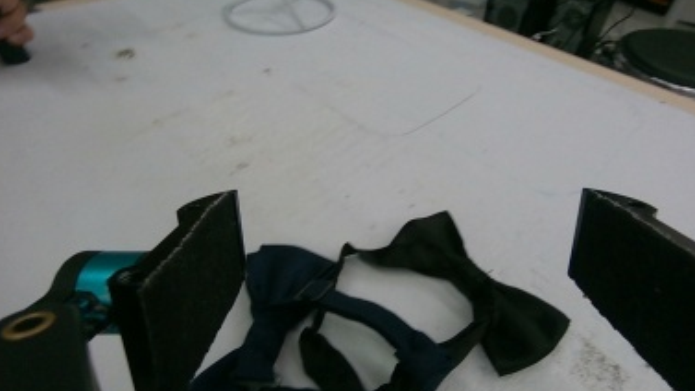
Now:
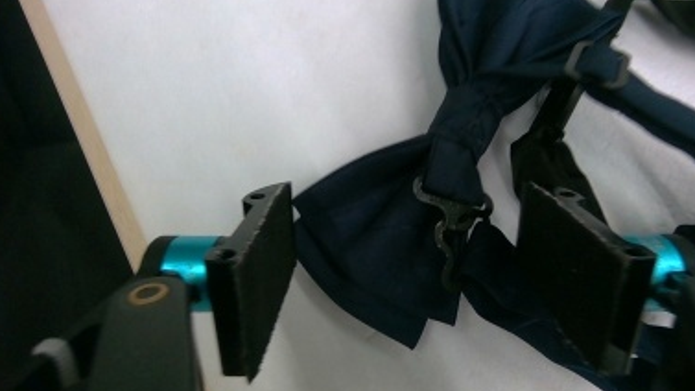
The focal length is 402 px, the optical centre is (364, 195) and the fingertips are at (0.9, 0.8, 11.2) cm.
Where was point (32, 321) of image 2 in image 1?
out of view
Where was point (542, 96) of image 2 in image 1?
[315, 312]
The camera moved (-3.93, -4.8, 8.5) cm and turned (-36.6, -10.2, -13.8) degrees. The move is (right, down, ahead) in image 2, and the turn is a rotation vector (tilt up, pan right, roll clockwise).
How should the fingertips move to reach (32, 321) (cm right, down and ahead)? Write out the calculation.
Same point in image 1: out of view, so can't triangulate
Depth by eye: about 21.2 cm
Right of the camera: about -17.8 cm
Down from the camera: about 6.7 cm
From the fingertips = (right, down, depth) - fingertips = (-17.8, 6.7, 21.2) - (0.9, 0.8, 11.2) = (-18.7, 5.9, 10.0) cm
Between the fingers? no
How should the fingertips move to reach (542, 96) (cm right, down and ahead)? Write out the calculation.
Same point in image 1: (315, 312)
Lens distortion: small
Corrected for the turn = (315, 312) rotated by (36.6, 10.2, 13.8) degrees = (394, 41)
Parallax in x = 394 - 542 = -148 px
Pixels from centre = 394 - 364 = 30 px
Depth = (focal length * move right - pixels from centre * move ahead) / parallax = (402 * (-3.93) - 30 * 8.5) / (-148) = (-1579.86 - 255) / (-148) = -1834.86 / (-148) = 12.4 cm
Right of the camera = (x - centre x) * depth / focal length = (542 - 364) * 12.4 / 402 = 5.5 cm
Down from the camera = (y - centre y) * depth / focal length = (96 - 195) * 12.4 / 402 = -3.1 cm
From the fingertips = (right, down, depth) - fingertips = (5.5, -3.1, 12.4) - (0.9, 0.8, 11.2) = (4.6, -3.9, 1.2) cm
Between the fingers? no
